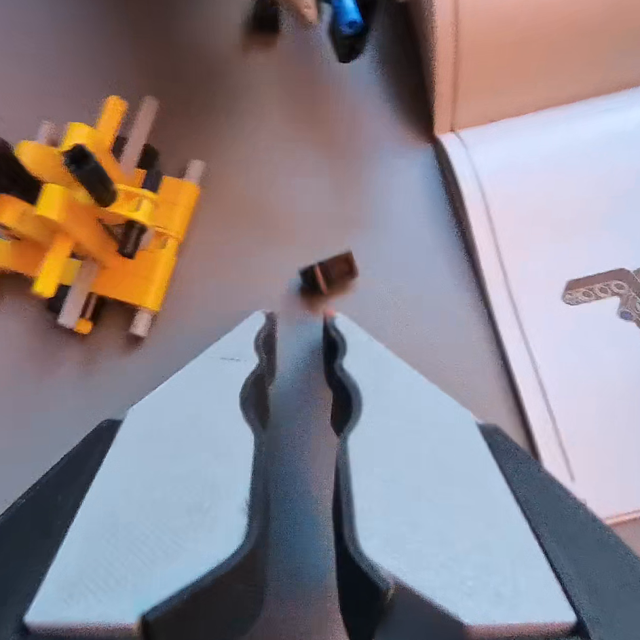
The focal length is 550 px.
(1) Find the distance between pixel x=93, y=39 and the camera. Report lengths in centimetres. Round it.
Solution: I'd estimate 19 cm.
(2) Depth reading at pixel x=296, y=390? Report lengths in centimetres. Round it.
Solution: Roughly 15 cm from the viewpoint.
(3) From where the camera stands, is pixel x=437, y=577 or pixel x=615, y=113 closer?
Solution: Pixel x=437, y=577 is nearer.
